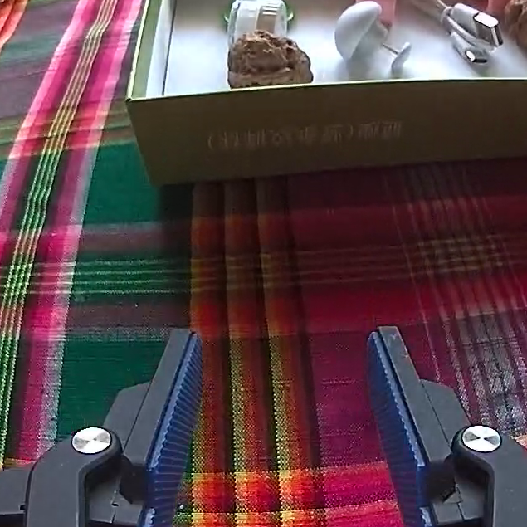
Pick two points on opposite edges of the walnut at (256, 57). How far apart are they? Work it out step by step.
Physical size ≈ 2.6 cm
Edge pixels: (228, 60), (305, 54)
Size in pixels = √((305 - 228)² + (60 - 54)²) = 77 px
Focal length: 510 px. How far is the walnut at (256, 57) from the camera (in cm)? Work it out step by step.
Distance = focal length · physical size / size in pixels = 510 · 2.6 / 77 = 17.2 cm
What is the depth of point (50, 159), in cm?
17.6
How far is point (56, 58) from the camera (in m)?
0.220
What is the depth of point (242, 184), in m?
0.165
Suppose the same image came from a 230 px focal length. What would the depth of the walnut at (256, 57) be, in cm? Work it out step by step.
Distance = focal length · physical size / size in pixels = 230 · 2.6 / 77 = 7.8 cm
